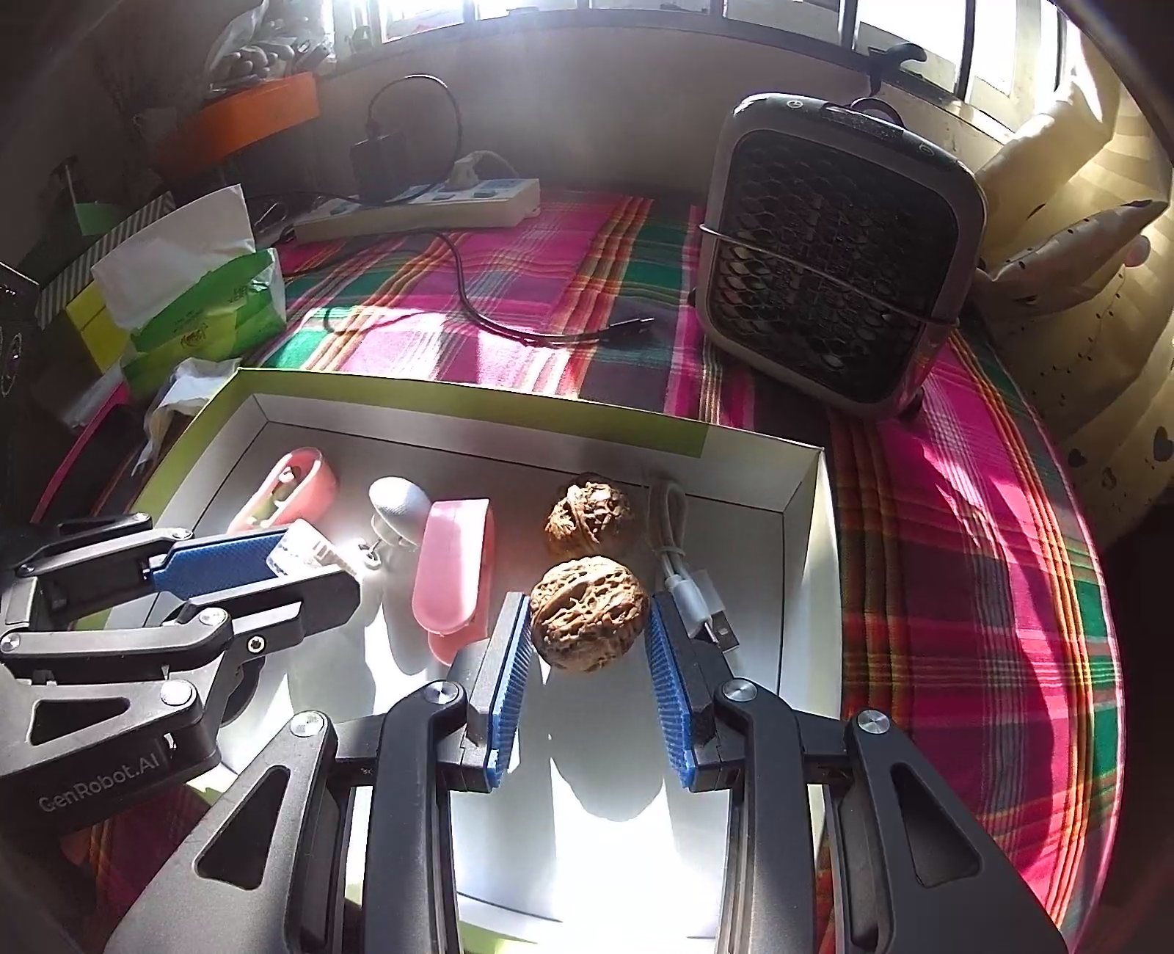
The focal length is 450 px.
If the robot turned its wrist camera as little as possible so that the grey fan heater just slipped out of view, would it turn left or right?

left

If the grey fan heater were knocked directly away from the walnut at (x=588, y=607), would it slide toward the left or right edge of the picture?

right

